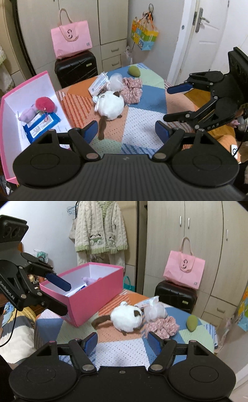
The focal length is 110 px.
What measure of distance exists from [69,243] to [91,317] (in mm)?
1448

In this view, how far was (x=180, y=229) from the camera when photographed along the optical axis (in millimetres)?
716

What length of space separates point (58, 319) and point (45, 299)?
0.878ft

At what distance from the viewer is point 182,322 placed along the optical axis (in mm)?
355

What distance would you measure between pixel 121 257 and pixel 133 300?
99.1 centimetres

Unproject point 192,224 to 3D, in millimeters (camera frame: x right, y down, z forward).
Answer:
(582, -697, 628)

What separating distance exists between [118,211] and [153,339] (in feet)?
4.23

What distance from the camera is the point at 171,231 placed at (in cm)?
77.5

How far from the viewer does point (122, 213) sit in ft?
3.23

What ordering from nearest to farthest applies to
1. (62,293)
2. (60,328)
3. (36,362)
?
(36,362) → (60,328) → (62,293)

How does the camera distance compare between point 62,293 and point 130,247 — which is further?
point 130,247

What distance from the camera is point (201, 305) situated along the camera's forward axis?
94.0cm

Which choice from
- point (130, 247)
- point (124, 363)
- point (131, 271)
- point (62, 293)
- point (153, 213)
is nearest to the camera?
point (124, 363)

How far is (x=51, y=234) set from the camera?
1.04m

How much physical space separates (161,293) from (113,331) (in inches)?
27.81

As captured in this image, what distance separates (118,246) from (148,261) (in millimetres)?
348

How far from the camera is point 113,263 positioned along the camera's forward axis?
1.30m

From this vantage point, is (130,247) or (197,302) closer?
(197,302)

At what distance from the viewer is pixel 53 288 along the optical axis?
410 mm

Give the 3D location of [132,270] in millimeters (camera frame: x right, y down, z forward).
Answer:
(127, -460, 1345)

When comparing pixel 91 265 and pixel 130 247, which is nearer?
pixel 91 265

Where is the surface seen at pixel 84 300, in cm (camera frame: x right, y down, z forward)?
(-11.0, -2.2, 32.2)

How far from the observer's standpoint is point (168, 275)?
870 mm
